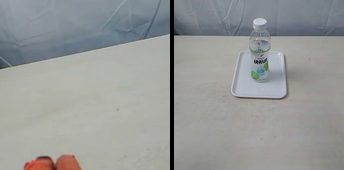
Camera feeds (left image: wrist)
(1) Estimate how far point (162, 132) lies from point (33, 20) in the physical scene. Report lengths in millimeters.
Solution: 430mm.
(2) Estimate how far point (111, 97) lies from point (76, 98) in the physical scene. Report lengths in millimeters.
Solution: 58mm.
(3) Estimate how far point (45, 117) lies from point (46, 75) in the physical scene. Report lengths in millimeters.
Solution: 151mm.
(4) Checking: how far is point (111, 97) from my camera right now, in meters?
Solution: 0.547m.
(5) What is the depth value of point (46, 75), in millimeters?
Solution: 657mm.
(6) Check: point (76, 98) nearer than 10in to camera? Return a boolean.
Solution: False
